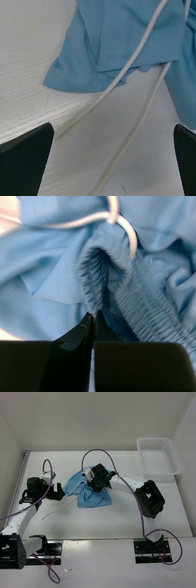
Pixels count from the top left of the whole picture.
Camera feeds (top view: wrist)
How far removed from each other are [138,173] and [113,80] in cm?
11.7

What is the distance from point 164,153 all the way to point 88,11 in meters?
0.194

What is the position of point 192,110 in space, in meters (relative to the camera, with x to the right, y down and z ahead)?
(0.113, 0.015, 0.247)

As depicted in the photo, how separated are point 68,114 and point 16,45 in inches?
3.87

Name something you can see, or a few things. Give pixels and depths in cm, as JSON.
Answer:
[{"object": "loose white drawstring", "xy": [143, 114], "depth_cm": 26.2}]

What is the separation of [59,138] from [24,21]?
142 millimetres

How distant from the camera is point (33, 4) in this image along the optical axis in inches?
10.43

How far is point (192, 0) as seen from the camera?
23.1cm

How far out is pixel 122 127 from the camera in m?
0.258

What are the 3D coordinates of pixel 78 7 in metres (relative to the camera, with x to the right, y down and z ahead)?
(-0.022, -0.104, 0.254)

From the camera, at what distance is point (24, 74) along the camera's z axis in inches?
10.04

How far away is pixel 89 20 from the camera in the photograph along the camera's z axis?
252 millimetres

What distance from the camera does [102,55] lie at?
9.72 inches

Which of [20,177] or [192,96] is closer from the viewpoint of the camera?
[20,177]

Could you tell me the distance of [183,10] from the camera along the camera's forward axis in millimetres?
232

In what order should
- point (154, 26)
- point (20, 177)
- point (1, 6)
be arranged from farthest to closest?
point (1, 6), point (154, 26), point (20, 177)

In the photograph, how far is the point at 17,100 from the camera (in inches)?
9.88

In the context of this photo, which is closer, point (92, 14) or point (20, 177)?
point (20, 177)
